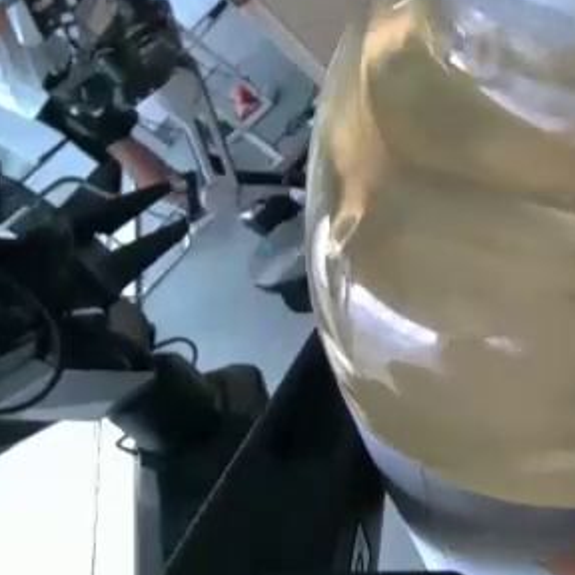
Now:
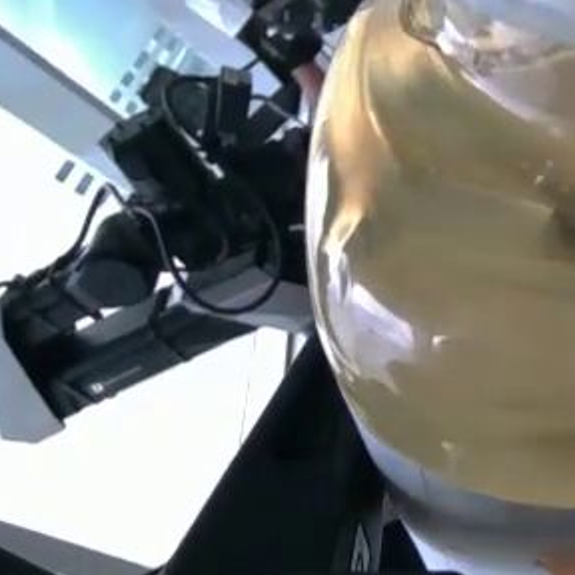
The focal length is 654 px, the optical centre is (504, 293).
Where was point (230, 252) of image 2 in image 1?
[2, 348]
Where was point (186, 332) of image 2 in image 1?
out of view
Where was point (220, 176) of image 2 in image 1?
out of view
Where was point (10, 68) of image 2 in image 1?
out of view
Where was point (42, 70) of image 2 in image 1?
out of view
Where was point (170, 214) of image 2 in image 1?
out of view
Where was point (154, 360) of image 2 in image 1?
out of view
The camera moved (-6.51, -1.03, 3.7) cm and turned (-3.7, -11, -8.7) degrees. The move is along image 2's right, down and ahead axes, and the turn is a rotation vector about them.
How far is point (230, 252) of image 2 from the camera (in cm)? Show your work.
Same point in image 1: (2, 348)
Lens distortion: too large to triangulate
Depth ≈ 54.3 cm
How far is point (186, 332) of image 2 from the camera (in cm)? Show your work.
Same point in image 1: out of view, so can't triangulate
Depth ≈ 58.8 cm
